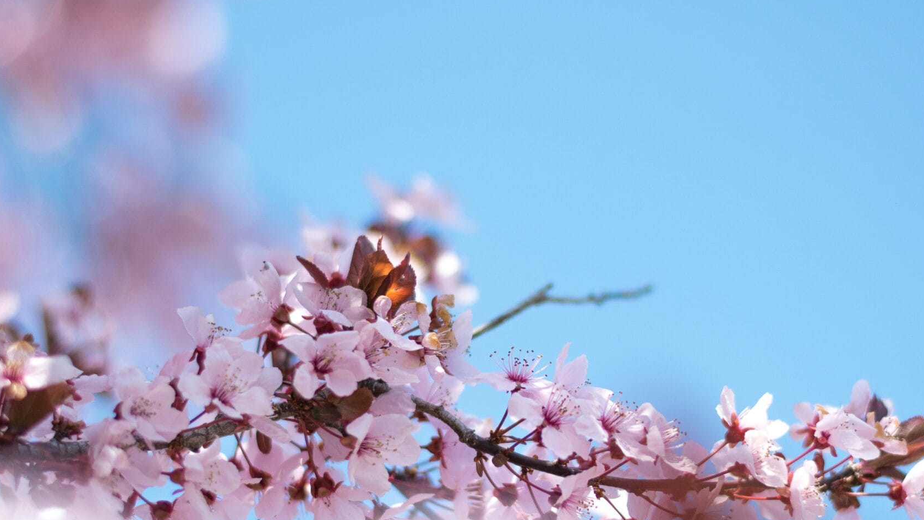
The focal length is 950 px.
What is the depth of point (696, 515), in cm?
22.7
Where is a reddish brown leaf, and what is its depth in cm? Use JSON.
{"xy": [914, 442], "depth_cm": 23.0}
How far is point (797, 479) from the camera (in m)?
0.223
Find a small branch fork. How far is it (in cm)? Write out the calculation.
Pixel: (564, 301)
Endpoints: (470, 336), (650, 285)
Size in the image = √((650 - 470)² + (336 - 285)²) = 187 px
True size ≈ 5.4 cm
Distance from the camera = focal length × true size / size in the image = 950 × 5.4 / 187 = 27.4 cm
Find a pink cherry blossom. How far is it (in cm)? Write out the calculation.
Pixel: (232, 381)
Endpoints: (182, 374), (275, 388)
Size in the image = √((275 - 182)² + (388 - 374)²) = 94 px
True size ≈ 2.0 cm
Distance from the camera = focal length × true size / size in the image = 950 × 2.0 / 94 = 20.2 cm
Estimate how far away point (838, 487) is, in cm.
23.3
